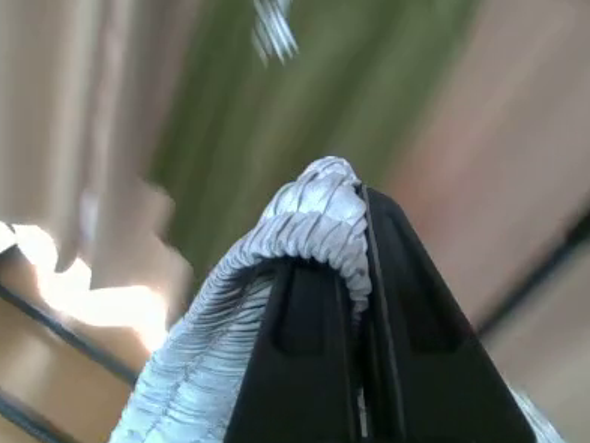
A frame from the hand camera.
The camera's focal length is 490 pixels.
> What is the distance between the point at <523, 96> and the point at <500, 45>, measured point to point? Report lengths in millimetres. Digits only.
64
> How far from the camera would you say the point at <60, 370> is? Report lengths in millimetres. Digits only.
816
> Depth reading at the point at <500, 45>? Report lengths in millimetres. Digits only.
511
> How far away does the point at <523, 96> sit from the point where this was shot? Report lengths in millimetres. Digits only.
534
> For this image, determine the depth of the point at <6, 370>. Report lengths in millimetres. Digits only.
788
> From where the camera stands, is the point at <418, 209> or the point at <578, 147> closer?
point at <578, 147>
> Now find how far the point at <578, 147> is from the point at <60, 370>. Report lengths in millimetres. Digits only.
832
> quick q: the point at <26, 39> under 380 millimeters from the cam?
No
